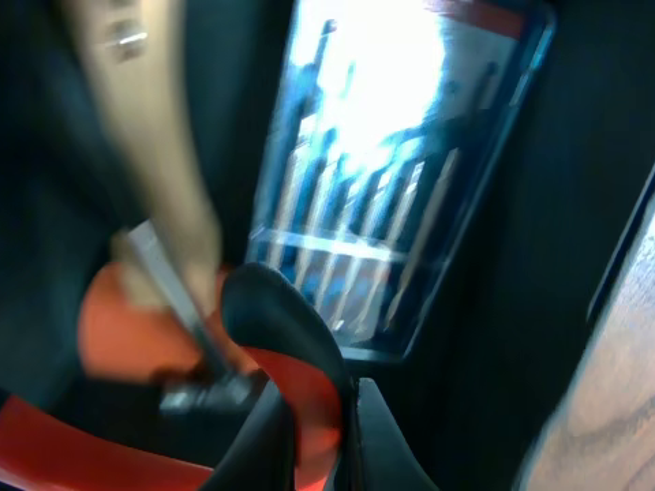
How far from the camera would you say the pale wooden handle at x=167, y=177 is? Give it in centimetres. around 14.5 centimetres
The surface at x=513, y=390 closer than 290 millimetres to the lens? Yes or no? yes
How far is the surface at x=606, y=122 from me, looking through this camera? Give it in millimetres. around 101 millimetres
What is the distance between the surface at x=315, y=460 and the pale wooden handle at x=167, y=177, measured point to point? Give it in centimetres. around 10.2 centimetres
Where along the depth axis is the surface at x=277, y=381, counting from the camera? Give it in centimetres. around 8.0 centimetres
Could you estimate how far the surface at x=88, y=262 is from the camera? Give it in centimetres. around 17.6 centimetres
